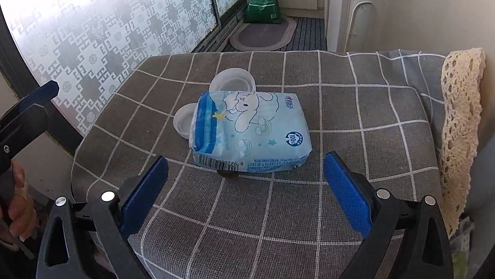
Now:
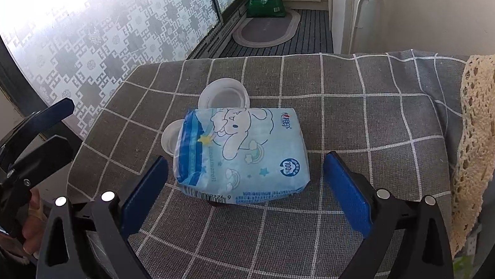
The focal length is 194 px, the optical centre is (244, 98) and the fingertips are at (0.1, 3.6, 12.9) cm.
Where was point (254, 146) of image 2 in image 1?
[263, 122]
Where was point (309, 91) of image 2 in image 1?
[308, 81]
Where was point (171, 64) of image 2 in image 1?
[181, 56]
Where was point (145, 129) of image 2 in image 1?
[156, 112]
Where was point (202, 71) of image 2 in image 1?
[211, 62]
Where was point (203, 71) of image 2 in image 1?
[213, 62]
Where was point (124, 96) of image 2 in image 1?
[136, 83]
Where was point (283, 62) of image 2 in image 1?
[285, 57]
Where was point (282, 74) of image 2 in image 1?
[284, 66]
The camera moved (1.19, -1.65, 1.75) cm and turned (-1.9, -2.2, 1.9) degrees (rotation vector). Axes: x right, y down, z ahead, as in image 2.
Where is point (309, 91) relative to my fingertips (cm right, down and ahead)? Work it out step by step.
In image 1: (308, 81)
Lens distortion: small
Without the rotation = (308, 81) rotated by (1.9, 2.2, -1.9) degrees = (316, 72)
Shift in y = 72 - 91 = -19 px
Pixels from centre = 72 - 98 = -26 px
Depth = (focal length · move down - pixels from centre · move ahead) / shift = (194 · (-1.65) - (-26) · 1.75) / (-19) = (-320.1 - (-45.5)) / (-19) = -274.6 / (-19) = 14.5 cm
Right of the camera ≈ 5.0 cm
Down from the camera ≈ -0.6 cm
From the fingertips = (right, down, depth) - fingertips = (5.0, -0.6, 14.5) - (0.1, 3.6, 12.9) = (4.9, -4.2, 1.6) cm
Between the fingers? no
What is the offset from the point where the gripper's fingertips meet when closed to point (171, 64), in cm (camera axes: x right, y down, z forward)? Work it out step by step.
In image 1: (181, 56)
Lens distortion: too large to triangulate
Estimated depth ≈ 19.0 cm
Right of the camera ≈ -7.7 cm
Down from the camera ≈ -3.5 cm
From the fingertips = (right, down, depth) - fingertips = (-7.7, -3.5, 19.0) - (0.1, 3.6, 12.9) = (-7.8, -7.1, 6.1) cm
Between the fingers? no
